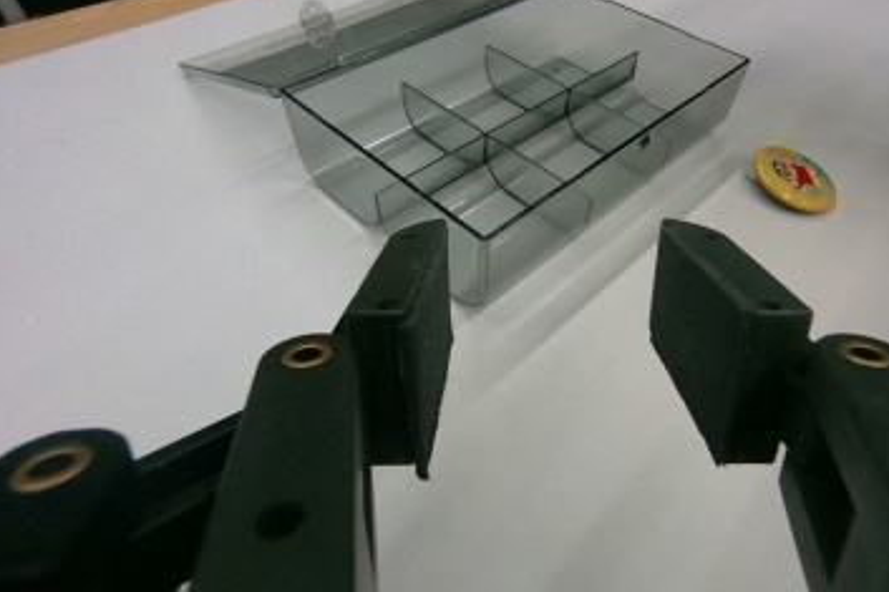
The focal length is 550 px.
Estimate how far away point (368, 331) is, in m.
0.08
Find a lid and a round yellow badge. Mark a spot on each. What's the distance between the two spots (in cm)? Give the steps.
Lid: at (401, 13), depth ≈ 37.7 cm
Round yellow badge: at (794, 180), depth ≈ 26.3 cm
Gap across the image ≈ 25.4 cm
Depth gap = 37.7 - 26.3 = 11.4 cm
Straight-line distance = √(gap across the image² + depth gap²) = √(25.4² + 11.4²) = 27.8 cm
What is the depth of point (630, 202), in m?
0.26
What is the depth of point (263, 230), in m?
0.24
